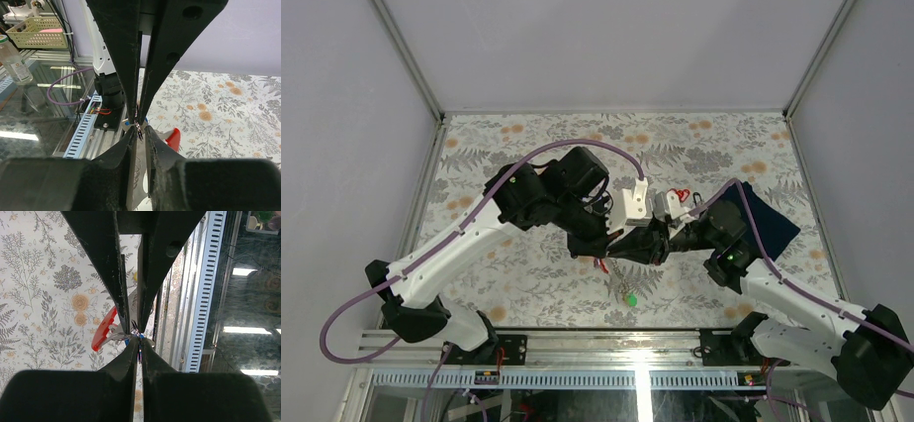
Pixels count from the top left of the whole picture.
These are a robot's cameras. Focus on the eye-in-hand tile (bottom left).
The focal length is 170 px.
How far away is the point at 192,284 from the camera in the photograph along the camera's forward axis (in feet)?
1.364

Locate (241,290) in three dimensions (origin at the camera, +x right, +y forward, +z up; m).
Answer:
(0.255, 0.433, 0.072)

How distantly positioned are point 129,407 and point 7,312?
1.458 feet

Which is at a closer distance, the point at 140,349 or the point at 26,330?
the point at 140,349

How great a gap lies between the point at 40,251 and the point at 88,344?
0.770 ft

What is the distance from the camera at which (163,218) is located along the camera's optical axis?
6.7 centimetres

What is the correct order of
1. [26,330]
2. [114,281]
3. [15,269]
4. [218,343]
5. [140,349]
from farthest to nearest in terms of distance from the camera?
[218,343] > [26,330] > [15,269] > [140,349] > [114,281]

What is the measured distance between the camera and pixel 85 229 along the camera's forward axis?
0.069 metres

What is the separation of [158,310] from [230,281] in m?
0.196

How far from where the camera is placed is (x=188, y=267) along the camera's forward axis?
1.330 feet

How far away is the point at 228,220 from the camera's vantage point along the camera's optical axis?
0.389 m

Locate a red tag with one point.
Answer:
[102,332]

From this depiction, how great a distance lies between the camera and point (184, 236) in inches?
2.96

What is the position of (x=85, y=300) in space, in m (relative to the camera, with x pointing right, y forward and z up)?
(-0.132, 0.398, 0.044)

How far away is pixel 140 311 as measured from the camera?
12.1 cm

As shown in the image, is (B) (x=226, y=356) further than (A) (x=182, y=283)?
Yes

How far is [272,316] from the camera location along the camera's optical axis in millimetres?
459

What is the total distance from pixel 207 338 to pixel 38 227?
471 mm

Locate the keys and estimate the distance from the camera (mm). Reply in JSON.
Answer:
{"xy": [117, 337], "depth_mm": 169}
